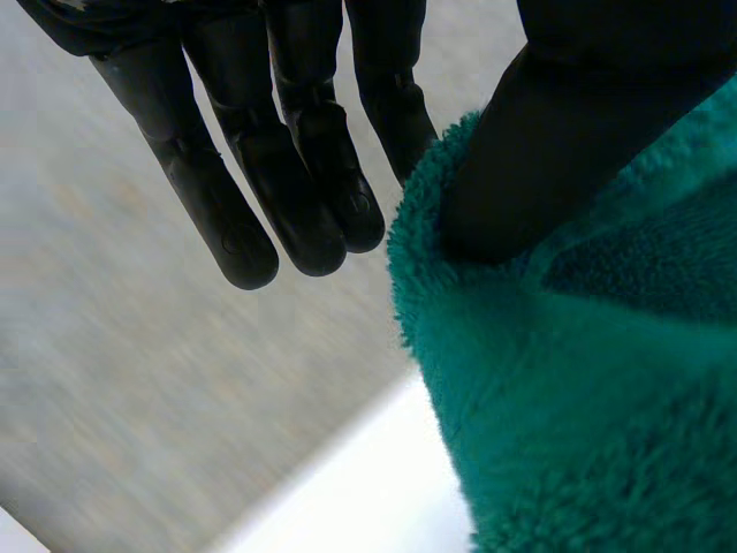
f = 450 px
> From the camera, how far is the spot at pixel (191, 462)? Reply in plain English.
I'd estimate 565 mm.
> Report the point-to-point distance between the spot at pixel (191, 462) and the spot at pixel (51, 490). Reply in plain English.
Around 153 mm, point to point.
> I'd like the distance from the camera to the spot at pixel (51, 490). Reply in plain English.
About 520 mm.
> Where along the depth axis is the spot at pixel (454, 81), counting from the camera? Reply in plain English.
Close to 657 mm.
> Calculate the distance from the spot at pixel (454, 81) to the spot at pixel (52, 240). Reply in plain English.
About 564 mm apart.
> Is the spot at pixel (52, 240) more than 200 mm from where the picture was taken?
Yes.
> So how far away from us is the spot at pixel (404, 415) in this picture? Reply in plain English.
It's about 527 mm away.
